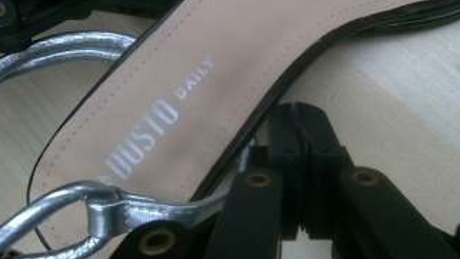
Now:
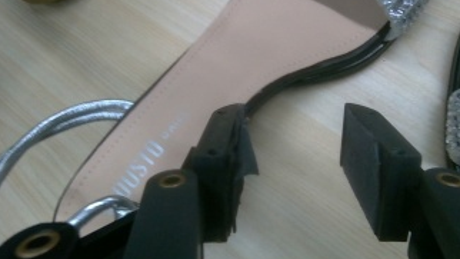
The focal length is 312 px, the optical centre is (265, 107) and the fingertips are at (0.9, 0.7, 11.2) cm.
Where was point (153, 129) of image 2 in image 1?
[164, 83]
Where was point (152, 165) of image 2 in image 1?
[161, 135]
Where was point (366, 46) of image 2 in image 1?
out of view
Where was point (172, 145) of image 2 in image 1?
[190, 109]
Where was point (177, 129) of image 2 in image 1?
[198, 86]
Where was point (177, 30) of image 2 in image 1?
out of view
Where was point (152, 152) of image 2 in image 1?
[162, 116]
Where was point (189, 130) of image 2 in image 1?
[215, 91]
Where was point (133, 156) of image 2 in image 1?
[135, 120]
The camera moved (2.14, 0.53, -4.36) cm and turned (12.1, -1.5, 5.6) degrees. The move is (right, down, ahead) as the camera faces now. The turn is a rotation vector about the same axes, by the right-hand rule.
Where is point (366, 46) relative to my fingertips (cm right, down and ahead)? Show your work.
Same point in image 1: out of view, so can't triangulate
Depth ≈ 16.0 cm
Right of the camera = (x - centre x) * depth / focal length = (366 - 265) * 16.0 / 312 = 5.2 cm
Down from the camera = (y - centre y) * depth / focal length = (46 - 107) * 16.0 / 312 = -3.1 cm
Offset = (right, down, depth) - fingertips = (5.2, -3.1, 16.0) - (0.9, 0.7, 11.2) = (4.3, -3.8, 4.8) cm
Is that point where the fingertips would close? no
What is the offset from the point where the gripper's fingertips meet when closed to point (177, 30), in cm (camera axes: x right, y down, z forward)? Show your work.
Same point in image 1: out of view, so can't triangulate
Depth ≈ 19.7 cm
Right of the camera = (x - centre x) * depth / focal length = (177 - 265) * 19.7 / 312 = -5.6 cm
Down from the camera = (y - centre y) * depth / focal length = (30 - 107) * 19.7 / 312 = -4.9 cm
Offset = (right, down, depth) - fingertips = (-5.6, -4.9, 19.7) - (0.9, 0.7, 11.2) = (-6.5, -5.6, 8.5) cm
Is that point where the fingertips would close? no
